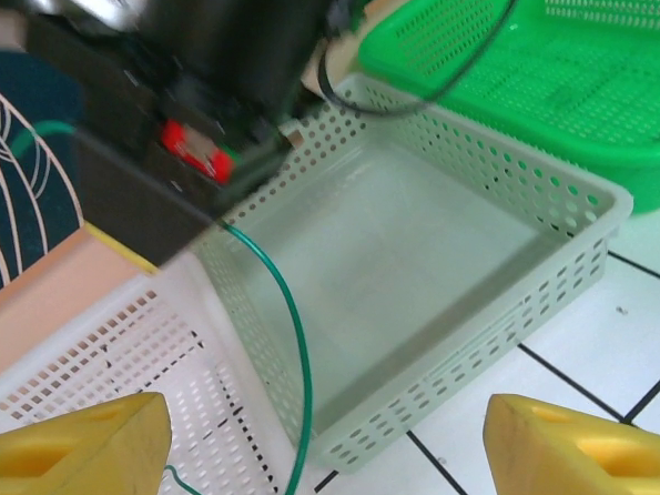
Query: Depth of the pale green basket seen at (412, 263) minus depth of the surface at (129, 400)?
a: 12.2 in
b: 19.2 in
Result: a: 12.2 in
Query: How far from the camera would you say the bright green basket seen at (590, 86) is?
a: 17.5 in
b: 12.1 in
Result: a: 17.5 in
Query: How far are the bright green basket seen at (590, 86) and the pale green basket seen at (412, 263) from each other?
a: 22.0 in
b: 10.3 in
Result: b: 10.3 in
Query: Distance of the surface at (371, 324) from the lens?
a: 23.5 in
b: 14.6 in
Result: b: 14.6 in
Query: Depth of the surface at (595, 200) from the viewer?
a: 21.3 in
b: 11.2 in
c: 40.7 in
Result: b: 11.2 in
